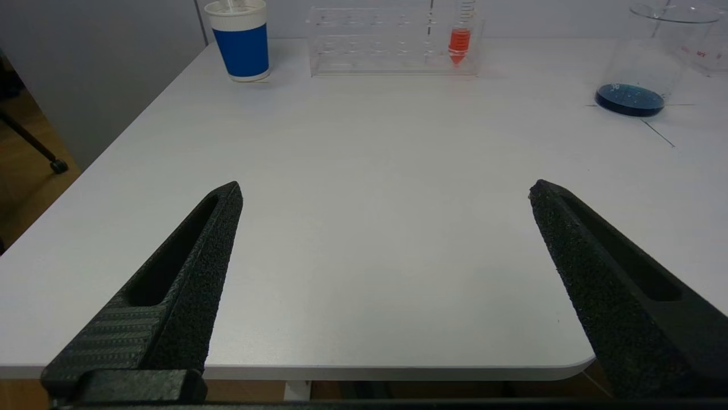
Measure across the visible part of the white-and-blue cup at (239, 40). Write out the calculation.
Physical size ≈ 6.5 cm
Edge pixels: (216, 42), (267, 39)
Size in pixels = √((267 − 216)² + (42 − 39)²) = 51 px
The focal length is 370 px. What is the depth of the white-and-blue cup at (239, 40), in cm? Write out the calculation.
Distance from the camera = focal length × physical size ÷ size in pixels = 370 × 6.5 ÷ 51 = 47.2 cm
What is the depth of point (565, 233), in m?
0.100
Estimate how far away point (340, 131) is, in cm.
40.8
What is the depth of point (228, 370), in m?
0.212
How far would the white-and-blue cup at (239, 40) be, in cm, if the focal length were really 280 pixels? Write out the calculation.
Distance from the camera = focal length × physical size ÷ size in pixels = 280 × 6.5 ÷ 51 = 35.7 cm
